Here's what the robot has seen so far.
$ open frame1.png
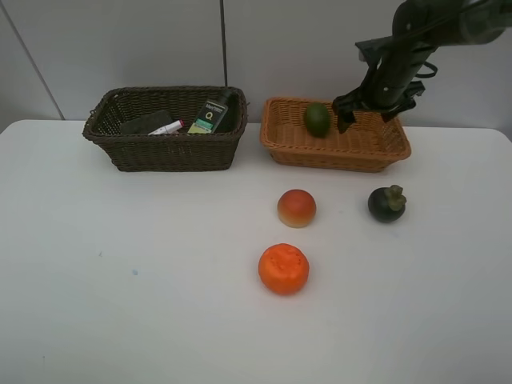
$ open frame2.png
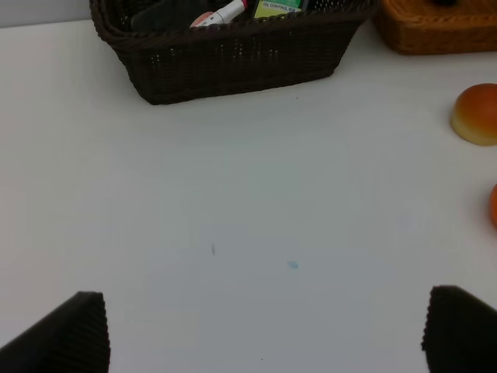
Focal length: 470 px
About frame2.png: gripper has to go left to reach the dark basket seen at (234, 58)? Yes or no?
yes
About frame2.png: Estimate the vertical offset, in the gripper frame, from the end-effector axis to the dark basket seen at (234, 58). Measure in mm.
up 7
